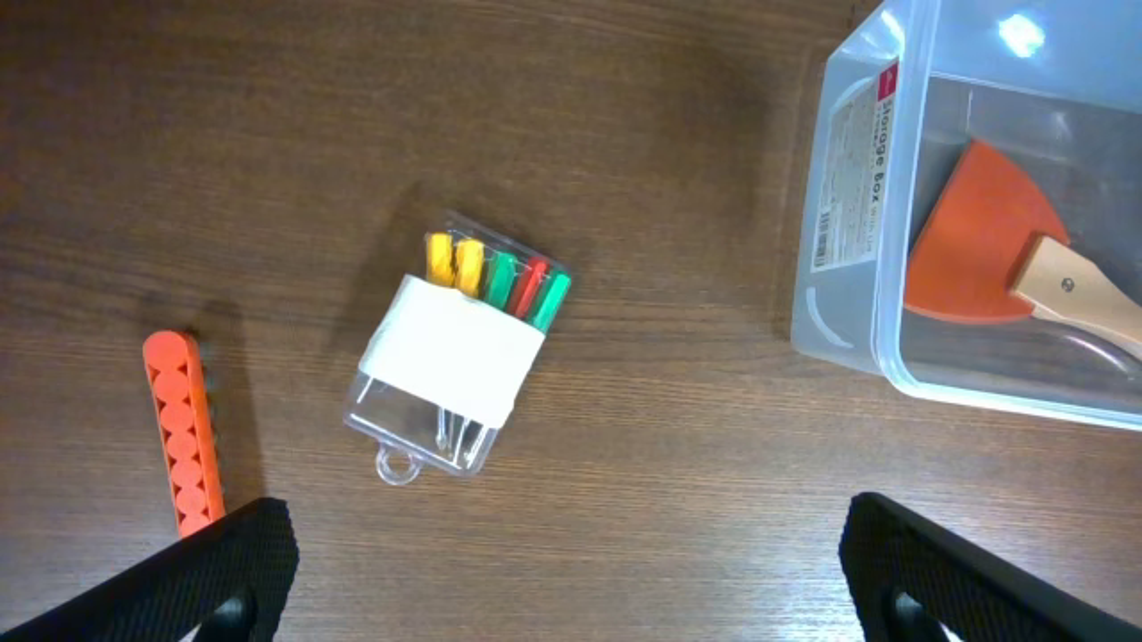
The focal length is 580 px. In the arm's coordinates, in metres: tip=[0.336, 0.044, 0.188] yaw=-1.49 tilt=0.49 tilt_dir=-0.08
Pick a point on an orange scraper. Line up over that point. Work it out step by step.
Orange scraper: at (996, 273)
Going straight down, the gripper lands at: (538, 398)
Gap right in the image ≈ 0.244 m
Gap up in the image ≈ 0.067 m
Image right, in the arm's axes = (cos(yaw), sin(yaw)) = (cos(-1.49), sin(-1.49)) = (0.081, -0.997)
Image up, in the arm's axes = (-sin(yaw), cos(yaw)) = (0.997, 0.081)
Move = gap right * image right + gap up * image up = 0.244 * (0.081, -0.997) + 0.067 * (0.997, 0.081) = (0.087, -0.238) m
Target = tip + move = (0.336, 0.044) + (0.087, -0.238) = (0.423, -0.194) m
Length of the move = sqrt(0.087^2 + (-0.238)^2) = 0.253 m
Lined up already (within 0.02 m)? 0.253 >= 0.02, so no
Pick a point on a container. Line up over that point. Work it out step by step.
Container: at (1012, 74)
Going straight down, the gripper lands at: (538, 398)
Gap right in the image ≈ 0.248 m
Gap up in the image ≈ 0.172 m
Image right, in the arm's axes = (cos(yaw), sin(yaw)) = (cos(-1.49), sin(-1.49)) = (0.081, -0.997)
Image up, in the arm's axes = (-sin(yaw), cos(yaw)) = (0.997, 0.081)
Move = gap right * image right + gap up * image up = 0.248 * (0.081, -0.997) + 0.172 * (0.997, 0.081) = (0.192, -0.233) m
Target = tip + move = (0.336, 0.044) + (0.192, -0.233) = (0.528, -0.189) m
Length of the move = sqrt(0.192^2 + (-0.233)^2) = 0.302 m
Lined up already (within 0.02 m)? 0.302 >= 0.02, so no
